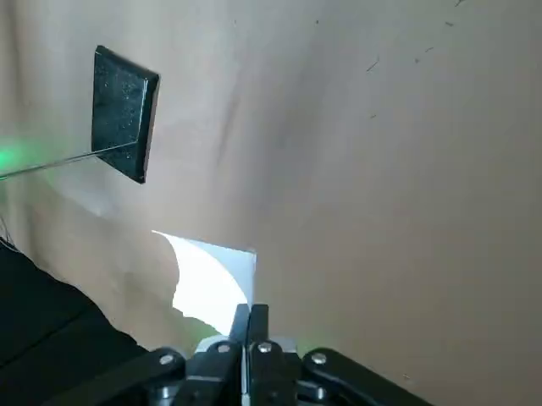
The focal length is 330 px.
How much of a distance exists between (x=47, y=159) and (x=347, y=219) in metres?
0.695

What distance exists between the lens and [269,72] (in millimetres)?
441

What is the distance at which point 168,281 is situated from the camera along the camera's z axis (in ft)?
2.308

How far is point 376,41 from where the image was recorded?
372 mm

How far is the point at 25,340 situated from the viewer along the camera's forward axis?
2.762ft

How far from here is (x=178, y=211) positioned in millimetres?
613

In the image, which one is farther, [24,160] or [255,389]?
[24,160]

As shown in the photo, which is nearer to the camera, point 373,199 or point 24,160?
point 373,199

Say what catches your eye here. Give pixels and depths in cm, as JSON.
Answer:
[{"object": "white filter paper", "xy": [207, 282], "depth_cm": 18.1}]

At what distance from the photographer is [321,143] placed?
1.457 feet

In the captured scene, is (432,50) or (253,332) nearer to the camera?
(253,332)

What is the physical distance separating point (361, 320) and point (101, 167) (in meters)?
0.577

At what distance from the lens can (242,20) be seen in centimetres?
43.2

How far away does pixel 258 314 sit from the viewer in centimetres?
13.6

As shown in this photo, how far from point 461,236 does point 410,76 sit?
8.07 inches

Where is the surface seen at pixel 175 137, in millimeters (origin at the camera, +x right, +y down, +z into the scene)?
(-163, -114, 554)

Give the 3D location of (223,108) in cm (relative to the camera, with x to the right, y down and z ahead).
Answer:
(-7.2, -14.4, 49.2)

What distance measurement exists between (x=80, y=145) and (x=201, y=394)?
0.726 m
